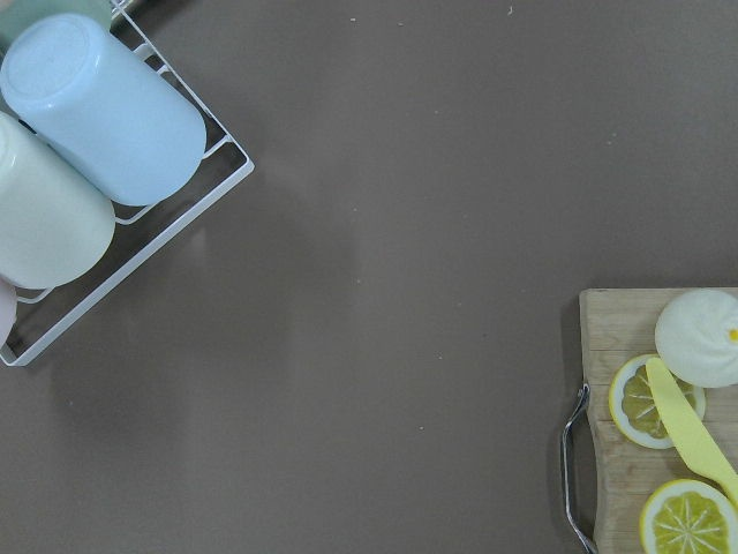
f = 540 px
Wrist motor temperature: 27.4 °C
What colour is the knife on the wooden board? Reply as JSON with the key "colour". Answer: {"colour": "yellow"}
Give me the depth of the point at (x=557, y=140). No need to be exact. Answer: 0.38 meters
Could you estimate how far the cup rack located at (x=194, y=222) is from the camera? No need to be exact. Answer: 0.39 meters
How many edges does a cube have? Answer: Twelve edges
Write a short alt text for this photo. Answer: Pastel cups in a white wire rack and a wooden board with lemon slices sit on a grey-brown surface, seen from above.
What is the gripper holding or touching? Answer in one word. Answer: Nothing
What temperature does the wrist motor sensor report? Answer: The wrist motor sensor reports 27.4 °C.
